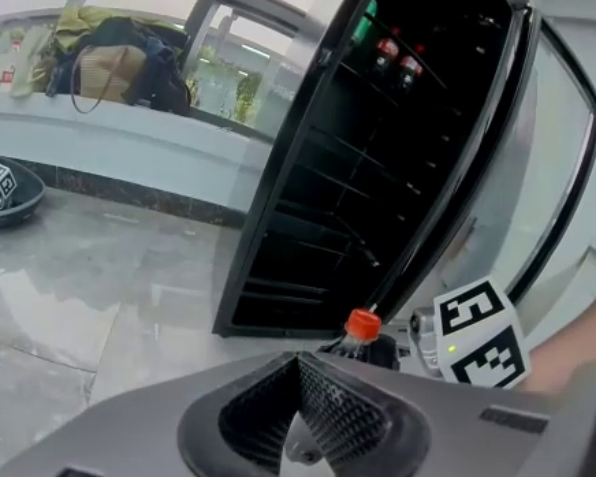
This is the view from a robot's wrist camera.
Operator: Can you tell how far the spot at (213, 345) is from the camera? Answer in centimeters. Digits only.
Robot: 40.3
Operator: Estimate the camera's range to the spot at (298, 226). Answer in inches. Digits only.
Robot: 19.8
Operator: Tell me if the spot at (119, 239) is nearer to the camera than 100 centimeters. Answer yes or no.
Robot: Yes.
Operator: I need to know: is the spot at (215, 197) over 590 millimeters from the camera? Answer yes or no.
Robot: Yes.
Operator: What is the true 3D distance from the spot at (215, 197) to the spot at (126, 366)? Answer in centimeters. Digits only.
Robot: 66.9
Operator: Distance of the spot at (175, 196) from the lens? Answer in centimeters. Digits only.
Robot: 75.5
